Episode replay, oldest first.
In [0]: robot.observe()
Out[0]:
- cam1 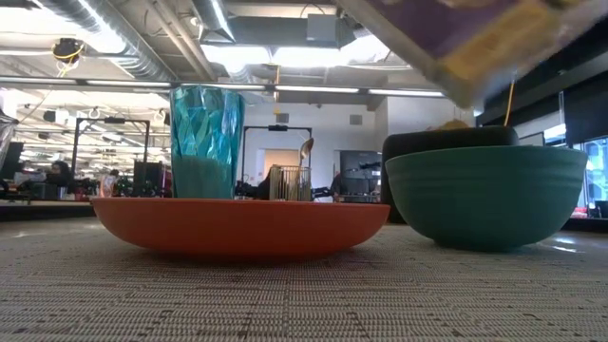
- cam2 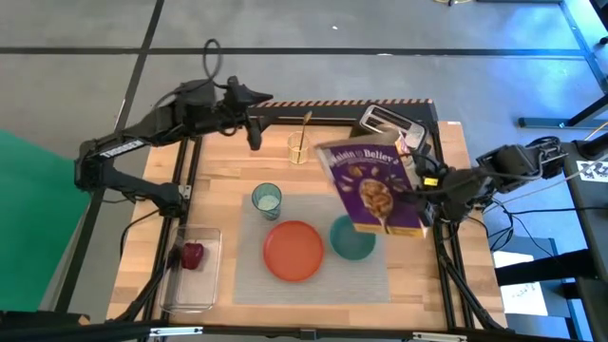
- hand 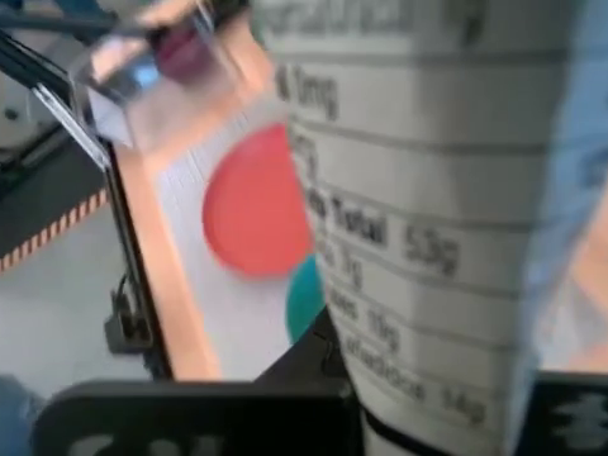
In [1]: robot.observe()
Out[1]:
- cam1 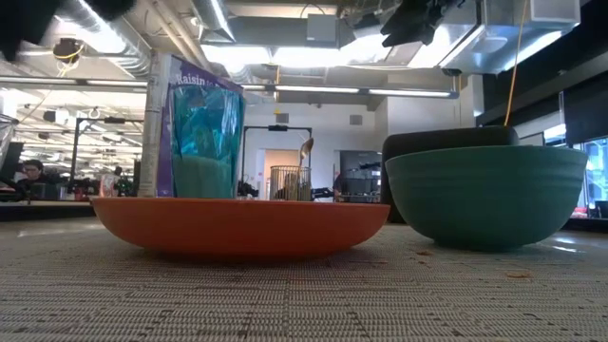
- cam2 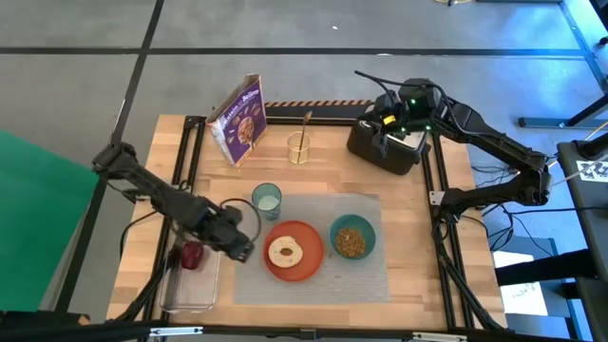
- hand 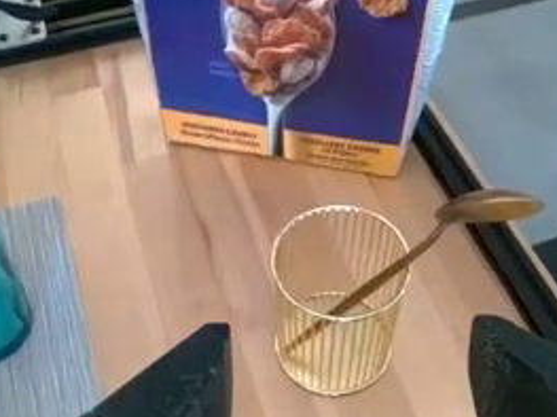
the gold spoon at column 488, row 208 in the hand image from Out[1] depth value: 34.2 centimeters
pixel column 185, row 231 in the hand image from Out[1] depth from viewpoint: 53.3 centimeters
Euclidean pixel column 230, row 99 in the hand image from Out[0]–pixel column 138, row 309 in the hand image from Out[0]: 33.0 centimeters
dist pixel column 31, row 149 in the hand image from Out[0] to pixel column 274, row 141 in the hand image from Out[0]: 56.5 centimeters
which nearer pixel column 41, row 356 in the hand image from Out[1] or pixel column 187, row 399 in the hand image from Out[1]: pixel column 187, row 399 in the hand image from Out[1]
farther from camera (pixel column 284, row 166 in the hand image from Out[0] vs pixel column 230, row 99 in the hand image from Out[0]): pixel column 230, row 99 in the hand image from Out[0]
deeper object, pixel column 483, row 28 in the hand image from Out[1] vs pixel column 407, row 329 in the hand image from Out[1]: pixel column 483, row 28 in the hand image from Out[1]
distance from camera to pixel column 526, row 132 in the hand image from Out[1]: 179.3 centimeters
